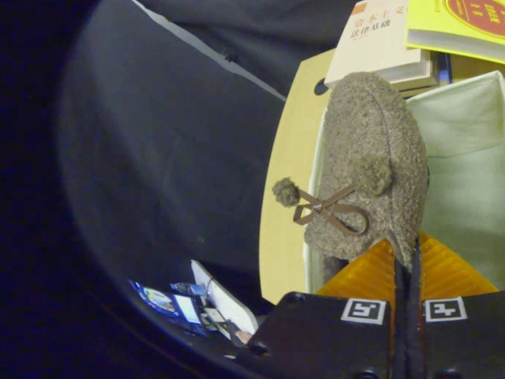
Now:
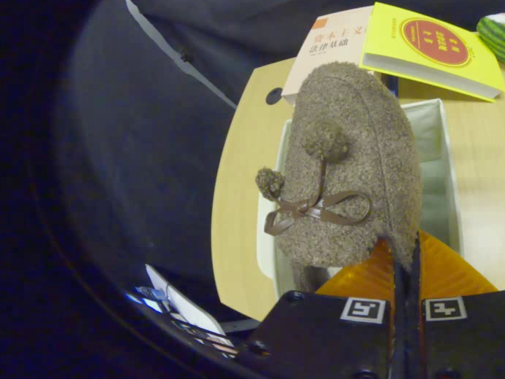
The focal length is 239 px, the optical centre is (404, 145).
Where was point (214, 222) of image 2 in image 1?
[263, 217]
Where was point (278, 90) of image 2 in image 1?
[323, 80]
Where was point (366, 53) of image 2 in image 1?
[411, 30]
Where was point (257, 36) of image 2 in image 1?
[298, 29]
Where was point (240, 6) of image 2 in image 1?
[273, 1]
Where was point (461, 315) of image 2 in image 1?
on the gripper
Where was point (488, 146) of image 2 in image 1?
out of view
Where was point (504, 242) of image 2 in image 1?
out of view
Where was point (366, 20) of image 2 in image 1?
out of view
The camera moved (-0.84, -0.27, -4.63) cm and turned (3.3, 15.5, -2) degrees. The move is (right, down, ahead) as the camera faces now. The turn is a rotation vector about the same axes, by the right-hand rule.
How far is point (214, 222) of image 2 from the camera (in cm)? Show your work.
Match in image 1: (263, 217)
Lens distortion: too large to triangulate
Depth ≈ 40.3 cm
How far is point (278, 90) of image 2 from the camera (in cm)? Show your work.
Match in image 1: (323, 80)
Lens distortion: too large to triangulate
Depth ≈ 55.8 cm
